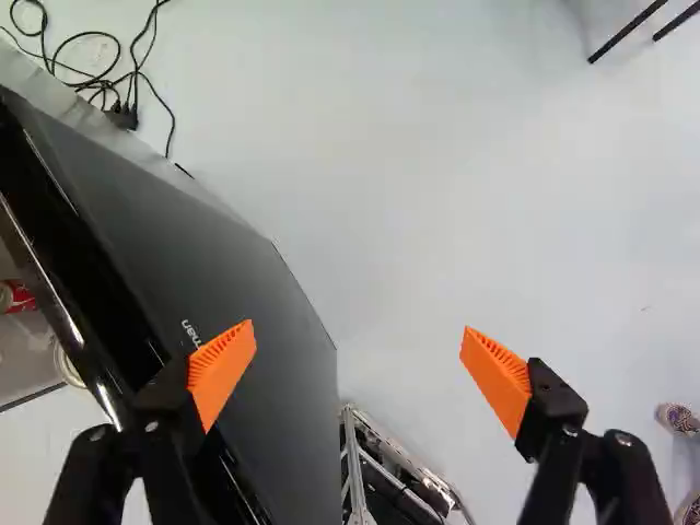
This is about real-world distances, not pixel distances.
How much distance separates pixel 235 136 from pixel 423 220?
0.770 m

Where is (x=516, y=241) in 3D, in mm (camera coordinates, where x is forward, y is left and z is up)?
(1066, -641, 137)

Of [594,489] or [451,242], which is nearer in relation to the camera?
[594,489]

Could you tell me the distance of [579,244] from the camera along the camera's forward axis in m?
1.097

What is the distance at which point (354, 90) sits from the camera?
100.3 centimetres

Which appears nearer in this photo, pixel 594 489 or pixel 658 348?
pixel 594 489

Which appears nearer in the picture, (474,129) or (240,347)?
(240,347)

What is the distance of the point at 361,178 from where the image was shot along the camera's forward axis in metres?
1.002

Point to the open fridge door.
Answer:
[219, 241]

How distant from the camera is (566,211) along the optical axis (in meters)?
1.092

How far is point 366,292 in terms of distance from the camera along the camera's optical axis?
99.2 cm

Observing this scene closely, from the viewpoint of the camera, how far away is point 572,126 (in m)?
1.098

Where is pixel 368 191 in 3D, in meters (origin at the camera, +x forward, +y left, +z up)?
(1.004, -0.030, 0.318)

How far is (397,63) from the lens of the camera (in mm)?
1022

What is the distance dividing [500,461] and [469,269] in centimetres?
76.8

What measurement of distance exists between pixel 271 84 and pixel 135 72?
49.0 cm

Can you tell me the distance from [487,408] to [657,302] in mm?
940

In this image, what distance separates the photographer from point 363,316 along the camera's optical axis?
0.987m
